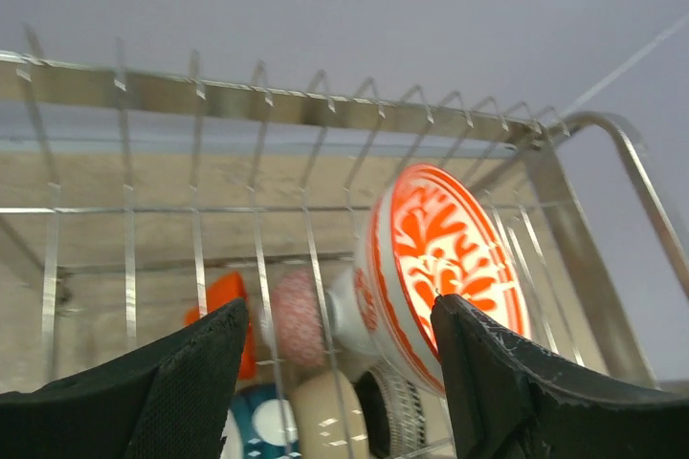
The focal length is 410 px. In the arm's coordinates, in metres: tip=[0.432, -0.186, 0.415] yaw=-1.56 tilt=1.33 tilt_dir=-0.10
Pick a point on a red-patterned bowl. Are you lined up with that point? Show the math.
Red-patterned bowl: pixel (438, 251)
Going straight down, the gripper lands at: (219, 400)
Gap right in the image ≈ 0.073 m
Gap up in the image ≈ 0.054 m
Image right, in the arm's axes = (cos(yaw), sin(yaw)) = (cos(-1.56), sin(-1.56)) = (0.011, -1.000)
Image up, in the arm's axes = (-sin(yaw), cos(yaw)) = (1.000, 0.011)
Move = gap right × image right + gap up × image up = 0.073 × (0.011, -1.000) + 0.054 × (1.000, 0.011) = (0.055, -0.072) m
Goal = tip + move = (0.432, -0.186) + (0.055, -0.072) = (0.487, -0.258) m
Length of the move = √(0.055² + (-0.072)²) = 0.091 m
Lined up (within 0.02 m)? 0.091 ≥ 0.02, so no
